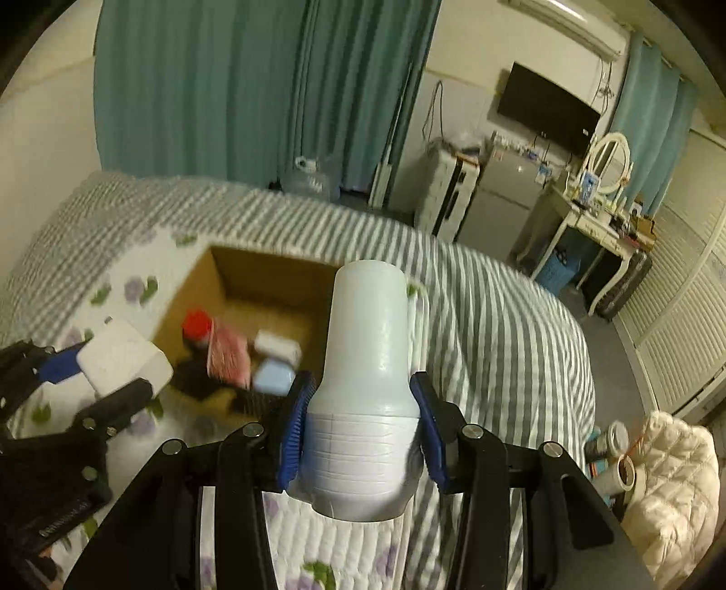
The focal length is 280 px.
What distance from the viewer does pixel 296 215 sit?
0.528m

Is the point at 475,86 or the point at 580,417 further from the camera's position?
the point at 475,86

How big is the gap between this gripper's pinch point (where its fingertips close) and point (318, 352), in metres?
0.238

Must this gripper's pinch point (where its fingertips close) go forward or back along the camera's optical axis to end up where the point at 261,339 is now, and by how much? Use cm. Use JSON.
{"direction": "forward", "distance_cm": 19.4}

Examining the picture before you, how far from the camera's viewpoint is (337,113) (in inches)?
68.29

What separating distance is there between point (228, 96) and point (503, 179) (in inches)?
64.39

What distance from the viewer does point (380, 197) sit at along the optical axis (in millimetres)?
2094

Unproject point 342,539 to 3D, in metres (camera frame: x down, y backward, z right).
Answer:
(0.246, -0.217, -0.021)

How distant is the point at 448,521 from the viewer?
0.220 metres

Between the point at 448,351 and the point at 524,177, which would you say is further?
the point at 524,177

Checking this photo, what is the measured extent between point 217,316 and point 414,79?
6.466 ft

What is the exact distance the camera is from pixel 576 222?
1316 millimetres

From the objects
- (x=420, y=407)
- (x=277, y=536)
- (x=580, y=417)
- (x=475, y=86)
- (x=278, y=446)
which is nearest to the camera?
(x=278, y=446)

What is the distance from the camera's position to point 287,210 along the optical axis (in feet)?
1.755

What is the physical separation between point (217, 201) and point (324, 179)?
1.130 meters

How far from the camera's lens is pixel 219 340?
0.960 feet

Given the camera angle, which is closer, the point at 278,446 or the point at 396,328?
the point at 278,446

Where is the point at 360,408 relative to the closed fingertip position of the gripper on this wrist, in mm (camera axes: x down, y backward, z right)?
(-4, 45, -2)

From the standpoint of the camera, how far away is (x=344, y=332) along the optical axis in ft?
0.341

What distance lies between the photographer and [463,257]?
52.5 cm

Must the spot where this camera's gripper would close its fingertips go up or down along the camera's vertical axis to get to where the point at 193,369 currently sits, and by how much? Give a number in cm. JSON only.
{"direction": "down", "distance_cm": 3.5}

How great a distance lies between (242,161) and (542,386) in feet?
6.030

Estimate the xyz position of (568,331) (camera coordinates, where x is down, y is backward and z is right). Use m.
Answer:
(0.047, -0.390, 0.361)

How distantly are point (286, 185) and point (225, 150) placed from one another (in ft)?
1.431

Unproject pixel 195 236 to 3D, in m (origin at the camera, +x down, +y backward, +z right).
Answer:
(-0.128, -0.447, -0.311)

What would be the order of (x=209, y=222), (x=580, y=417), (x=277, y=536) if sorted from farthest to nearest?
1. (x=209, y=222)
2. (x=580, y=417)
3. (x=277, y=536)

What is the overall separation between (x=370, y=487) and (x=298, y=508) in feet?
0.807
